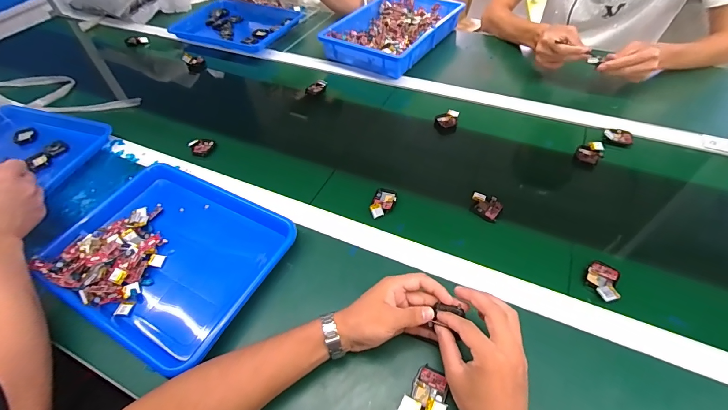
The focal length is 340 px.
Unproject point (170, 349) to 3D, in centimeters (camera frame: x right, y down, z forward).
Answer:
(-24.8, 18.5, 44.1)

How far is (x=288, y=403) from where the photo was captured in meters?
0.395

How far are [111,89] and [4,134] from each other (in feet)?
1.970

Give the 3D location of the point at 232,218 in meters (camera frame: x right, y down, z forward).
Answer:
(-0.216, 0.023, 0.563)

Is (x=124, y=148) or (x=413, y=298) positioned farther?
(x=124, y=148)

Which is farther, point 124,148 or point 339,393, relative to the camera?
point 124,148

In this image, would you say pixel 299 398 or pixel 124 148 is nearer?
pixel 299 398

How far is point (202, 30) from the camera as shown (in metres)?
0.996

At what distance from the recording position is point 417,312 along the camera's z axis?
0.398 m

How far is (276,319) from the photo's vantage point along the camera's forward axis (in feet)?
1.562

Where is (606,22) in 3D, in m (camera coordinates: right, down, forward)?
(0.613, -0.460, 0.867)

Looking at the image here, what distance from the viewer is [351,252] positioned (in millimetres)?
525

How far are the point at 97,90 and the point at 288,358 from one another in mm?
1355

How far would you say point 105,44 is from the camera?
115.5 centimetres

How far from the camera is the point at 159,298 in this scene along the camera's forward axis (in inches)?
19.14

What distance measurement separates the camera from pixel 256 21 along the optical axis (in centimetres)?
102.9

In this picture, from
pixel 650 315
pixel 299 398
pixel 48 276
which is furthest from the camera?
pixel 650 315

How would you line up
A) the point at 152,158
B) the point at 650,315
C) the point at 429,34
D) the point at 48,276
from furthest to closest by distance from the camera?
the point at 429,34, the point at 152,158, the point at 650,315, the point at 48,276

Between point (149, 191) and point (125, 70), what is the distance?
99.6 centimetres

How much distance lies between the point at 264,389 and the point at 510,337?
262mm

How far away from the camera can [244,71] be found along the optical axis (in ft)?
3.459

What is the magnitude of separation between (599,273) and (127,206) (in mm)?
742

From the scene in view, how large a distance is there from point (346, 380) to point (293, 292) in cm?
14.5
